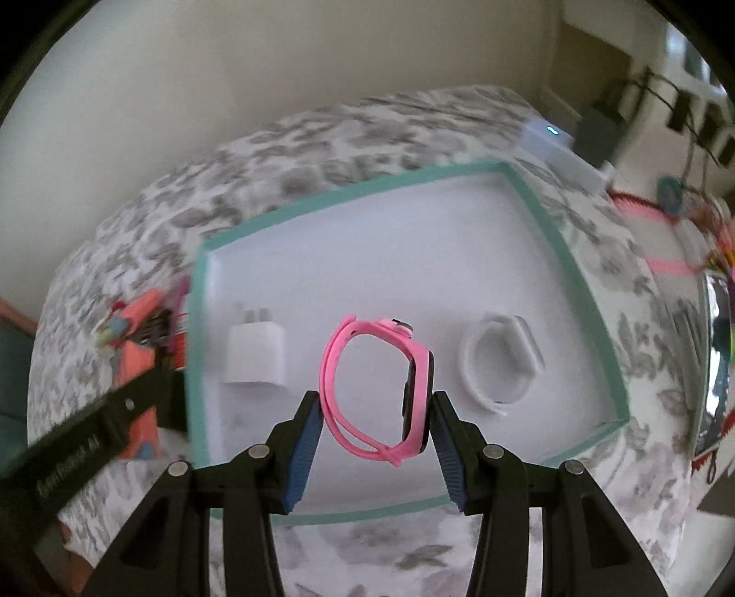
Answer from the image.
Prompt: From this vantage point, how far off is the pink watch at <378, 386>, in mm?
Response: about 184 mm

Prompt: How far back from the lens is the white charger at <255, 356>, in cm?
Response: about 17.5 cm

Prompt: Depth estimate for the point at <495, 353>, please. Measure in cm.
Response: about 17.7 cm

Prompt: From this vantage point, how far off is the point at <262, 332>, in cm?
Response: about 18.2 cm

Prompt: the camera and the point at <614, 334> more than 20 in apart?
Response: nope

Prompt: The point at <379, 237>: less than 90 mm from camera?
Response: nope

